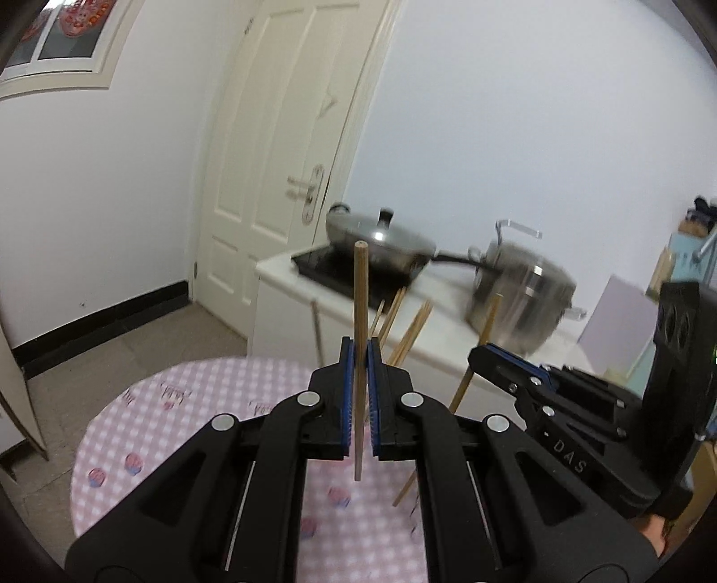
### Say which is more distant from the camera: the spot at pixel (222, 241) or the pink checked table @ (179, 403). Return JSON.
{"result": "spot at pixel (222, 241)"}

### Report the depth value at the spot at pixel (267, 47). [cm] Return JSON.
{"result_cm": 99.1}

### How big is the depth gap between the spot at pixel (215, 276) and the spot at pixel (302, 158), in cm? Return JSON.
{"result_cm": 41.5}

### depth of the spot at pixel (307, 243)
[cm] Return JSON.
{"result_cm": 116.2}

